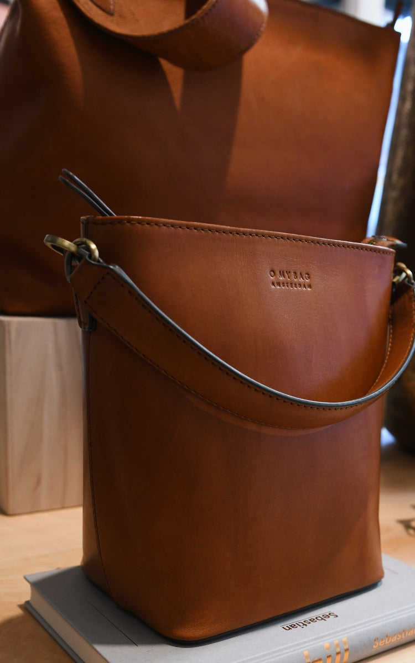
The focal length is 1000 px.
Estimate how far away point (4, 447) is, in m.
0.881
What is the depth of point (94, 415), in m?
0.650
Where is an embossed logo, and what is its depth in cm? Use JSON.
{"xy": [291, 279], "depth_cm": 65.7}
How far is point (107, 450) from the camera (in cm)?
64.1
